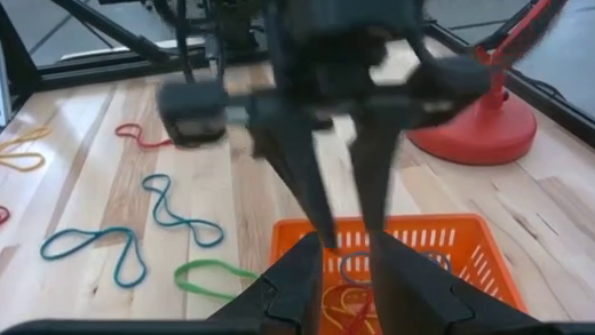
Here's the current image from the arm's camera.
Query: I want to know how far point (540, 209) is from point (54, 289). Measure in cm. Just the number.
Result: 44.0
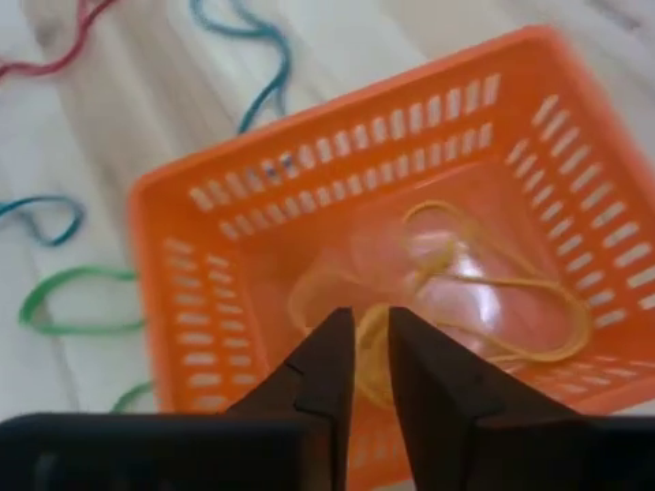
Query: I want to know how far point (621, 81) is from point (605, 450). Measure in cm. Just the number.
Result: 21.1
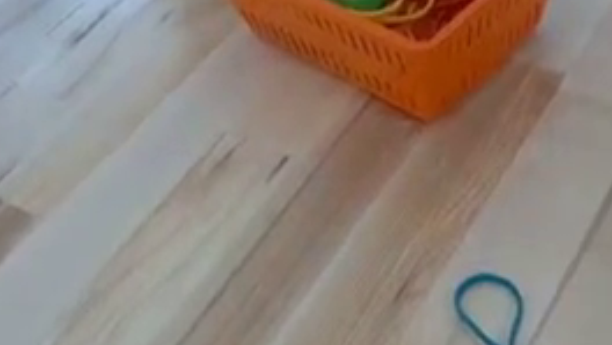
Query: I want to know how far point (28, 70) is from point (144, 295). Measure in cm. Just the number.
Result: 17.8
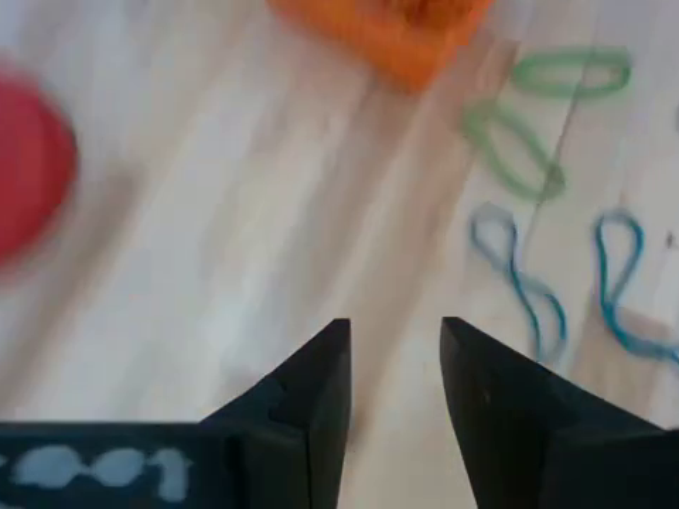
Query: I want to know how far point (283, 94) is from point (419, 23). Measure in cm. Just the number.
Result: 10.2
